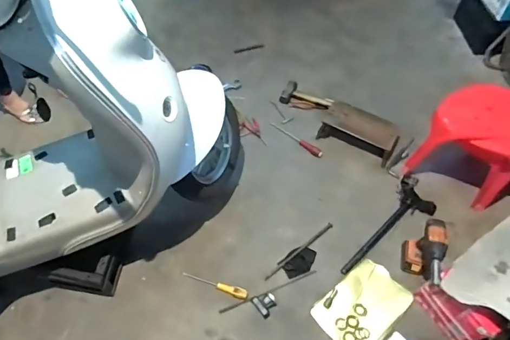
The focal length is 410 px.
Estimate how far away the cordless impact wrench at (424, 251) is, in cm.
135.2
